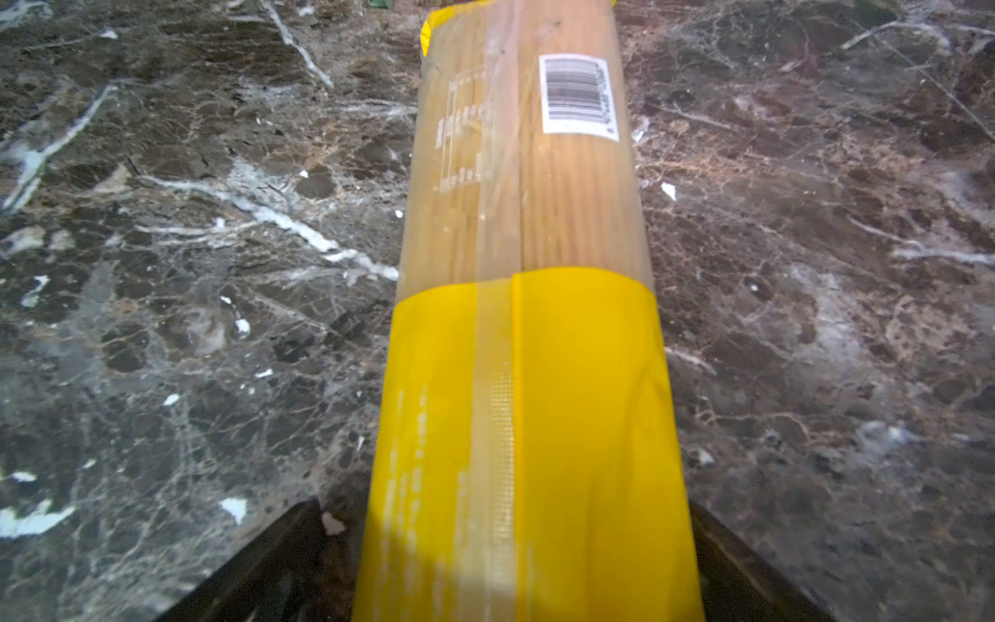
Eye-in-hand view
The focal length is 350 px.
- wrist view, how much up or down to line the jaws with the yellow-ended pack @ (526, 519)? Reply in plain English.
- Target offset 27 mm up.
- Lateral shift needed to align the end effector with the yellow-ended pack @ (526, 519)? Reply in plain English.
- That's 7 mm right.
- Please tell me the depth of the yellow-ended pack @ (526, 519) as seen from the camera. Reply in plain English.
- It's 65 mm away.
